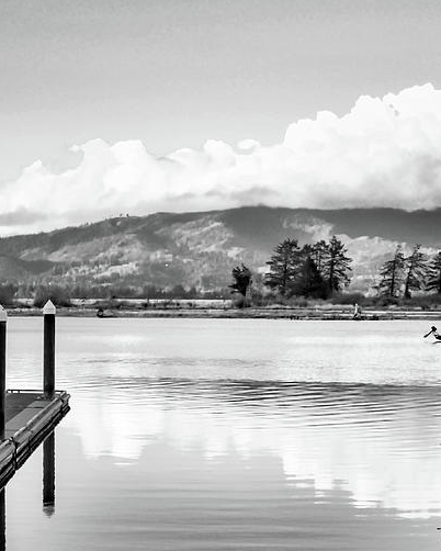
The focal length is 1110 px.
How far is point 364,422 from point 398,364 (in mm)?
20765

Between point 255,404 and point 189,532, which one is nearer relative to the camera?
point 189,532

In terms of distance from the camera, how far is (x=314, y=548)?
11.4m

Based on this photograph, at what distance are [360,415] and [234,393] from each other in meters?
5.76

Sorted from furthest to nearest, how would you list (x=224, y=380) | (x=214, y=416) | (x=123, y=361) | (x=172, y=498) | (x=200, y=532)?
(x=123, y=361)
(x=224, y=380)
(x=214, y=416)
(x=172, y=498)
(x=200, y=532)

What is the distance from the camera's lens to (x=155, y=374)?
121 ft

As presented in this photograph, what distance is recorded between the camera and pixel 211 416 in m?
24.2

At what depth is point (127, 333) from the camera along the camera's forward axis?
73.2 metres

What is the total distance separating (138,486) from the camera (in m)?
15.4

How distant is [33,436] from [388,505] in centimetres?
775

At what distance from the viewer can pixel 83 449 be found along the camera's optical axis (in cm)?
1939

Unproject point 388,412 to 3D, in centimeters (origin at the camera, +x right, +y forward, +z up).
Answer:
(393, 2598, -320)

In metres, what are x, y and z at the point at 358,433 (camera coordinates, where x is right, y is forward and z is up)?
(2.69, 21.69, -3.08)

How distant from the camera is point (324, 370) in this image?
40.2 m

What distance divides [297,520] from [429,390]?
66.6 ft

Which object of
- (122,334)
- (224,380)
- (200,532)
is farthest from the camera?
(122,334)

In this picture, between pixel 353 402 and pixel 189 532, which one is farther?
pixel 353 402

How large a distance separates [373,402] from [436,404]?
156 cm

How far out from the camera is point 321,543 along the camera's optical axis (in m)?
11.7

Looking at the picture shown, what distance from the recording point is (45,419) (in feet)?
71.9

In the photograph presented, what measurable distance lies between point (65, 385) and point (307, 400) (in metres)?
7.72

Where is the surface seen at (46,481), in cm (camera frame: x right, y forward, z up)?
(-252, 1601, -299)

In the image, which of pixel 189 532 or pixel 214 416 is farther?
pixel 214 416
